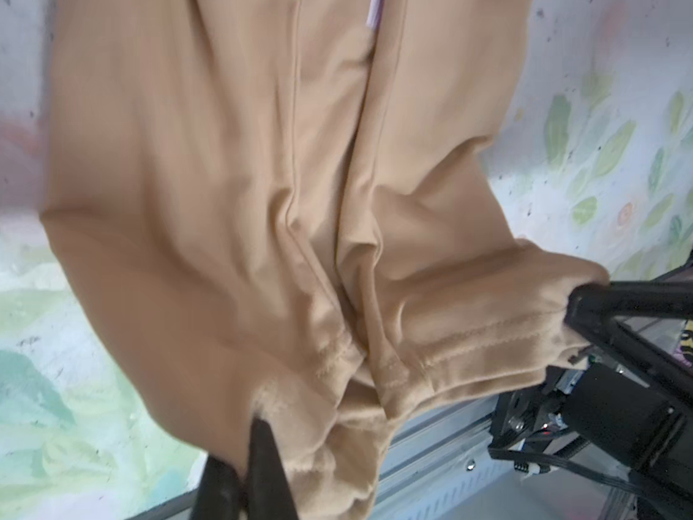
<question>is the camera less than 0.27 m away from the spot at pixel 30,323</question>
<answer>Yes.</answer>
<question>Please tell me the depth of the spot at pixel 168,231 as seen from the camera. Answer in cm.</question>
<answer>13</answer>
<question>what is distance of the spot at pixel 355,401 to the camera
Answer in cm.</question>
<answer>18</answer>
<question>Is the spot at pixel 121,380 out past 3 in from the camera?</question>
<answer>Yes.</answer>
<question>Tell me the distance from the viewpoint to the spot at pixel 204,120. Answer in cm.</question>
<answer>13</answer>
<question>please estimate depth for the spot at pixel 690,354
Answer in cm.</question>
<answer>69</answer>
